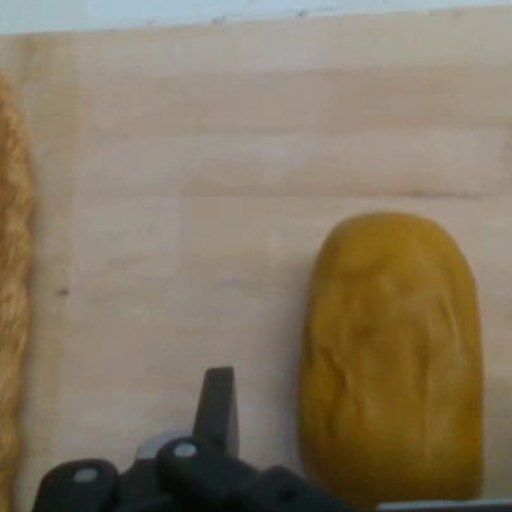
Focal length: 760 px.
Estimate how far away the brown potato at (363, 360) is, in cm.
20.0
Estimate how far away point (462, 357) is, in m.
0.198
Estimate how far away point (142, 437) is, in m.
0.263
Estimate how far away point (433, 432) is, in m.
0.191
